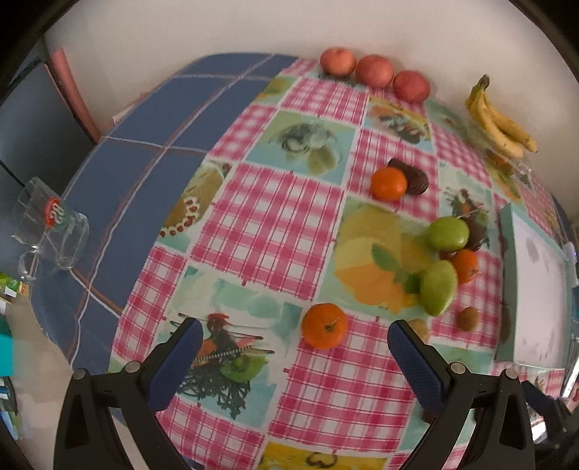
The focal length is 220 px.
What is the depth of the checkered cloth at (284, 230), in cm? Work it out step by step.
Actual size ≈ 12.0 cm
Opposite edges: (213, 208), (328, 245)
Apparent size = √((328 − 213)² + (245 − 208)²) = 121 px
Depth = focal length × actual size ÷ apparent size = 220 × 12.0 ÷ 121 = 21.8 cm
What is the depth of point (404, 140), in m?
0.263
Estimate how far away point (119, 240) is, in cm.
19.8
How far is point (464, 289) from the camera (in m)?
0.194
